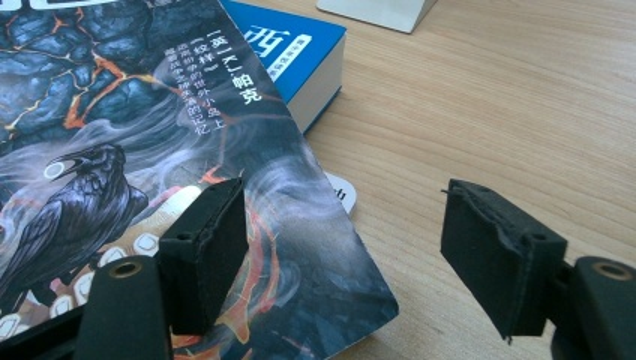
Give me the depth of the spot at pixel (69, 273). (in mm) 86 mm
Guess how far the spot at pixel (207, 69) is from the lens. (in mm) 133 mm
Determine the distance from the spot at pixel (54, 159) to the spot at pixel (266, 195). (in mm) 72 mm
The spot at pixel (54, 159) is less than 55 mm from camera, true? nope
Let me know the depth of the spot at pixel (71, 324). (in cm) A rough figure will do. 5 cm
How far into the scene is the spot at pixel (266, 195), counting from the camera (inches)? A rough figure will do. 4 in
